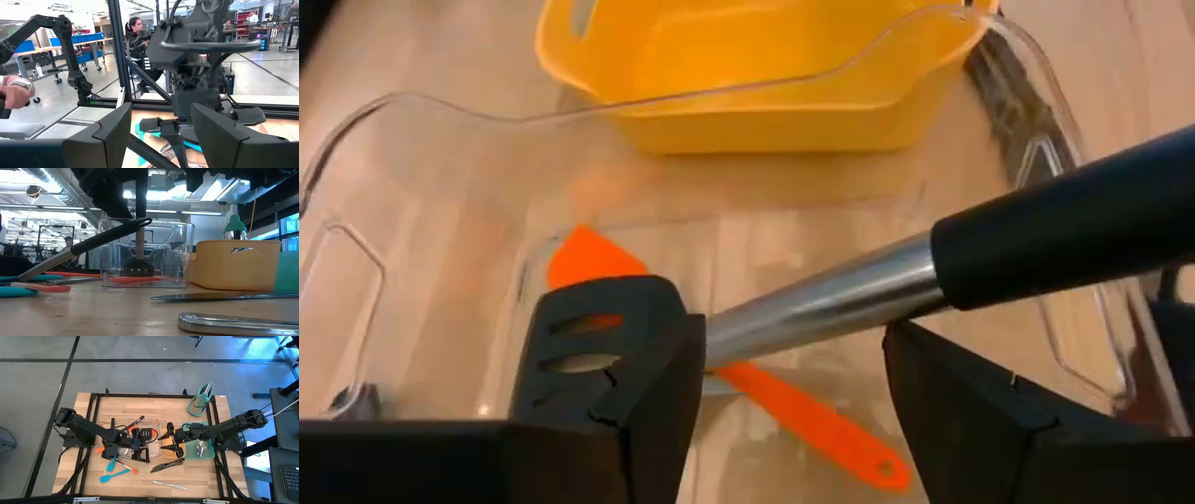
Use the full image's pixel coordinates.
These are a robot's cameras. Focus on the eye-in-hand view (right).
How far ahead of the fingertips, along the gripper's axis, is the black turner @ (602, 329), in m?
0.097 metres

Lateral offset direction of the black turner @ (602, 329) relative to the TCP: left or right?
left

